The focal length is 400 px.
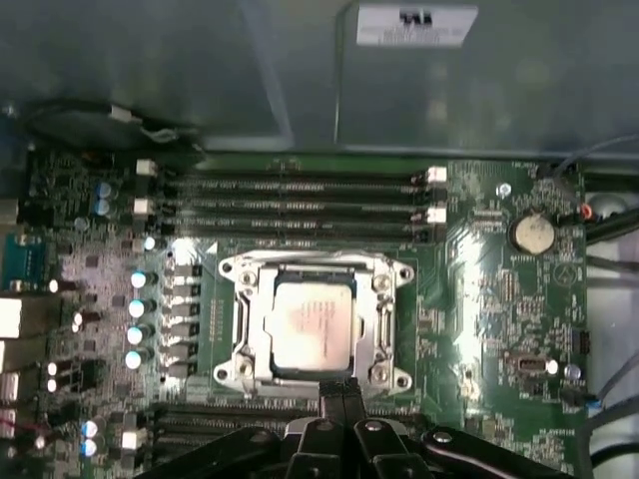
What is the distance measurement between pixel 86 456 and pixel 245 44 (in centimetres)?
21.7

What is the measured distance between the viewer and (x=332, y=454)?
0.306 feet

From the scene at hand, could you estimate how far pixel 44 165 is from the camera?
8.60 inches

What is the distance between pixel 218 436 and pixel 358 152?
0.166 meters

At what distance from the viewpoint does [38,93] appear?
155mm

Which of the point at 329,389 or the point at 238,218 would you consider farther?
the point at 238,218

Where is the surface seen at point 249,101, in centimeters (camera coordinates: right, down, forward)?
(-2.8, -5.8, 16.0)

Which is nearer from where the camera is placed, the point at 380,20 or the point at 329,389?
the point at 380,20

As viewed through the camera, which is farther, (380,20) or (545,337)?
(545,337)

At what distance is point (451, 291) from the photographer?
208mm

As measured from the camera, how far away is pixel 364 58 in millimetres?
123

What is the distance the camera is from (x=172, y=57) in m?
0.129

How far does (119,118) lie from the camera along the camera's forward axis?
17.6 cm

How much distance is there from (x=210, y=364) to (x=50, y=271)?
101 mm

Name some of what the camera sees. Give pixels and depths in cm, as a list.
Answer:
- green motherboard [499,300]: 20.7 cm
- cpu cover [241,319]: 20.5 cm

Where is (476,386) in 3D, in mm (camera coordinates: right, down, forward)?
(83, 74, 204)

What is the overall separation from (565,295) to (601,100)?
0.105 meters

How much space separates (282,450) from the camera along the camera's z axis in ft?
0.343
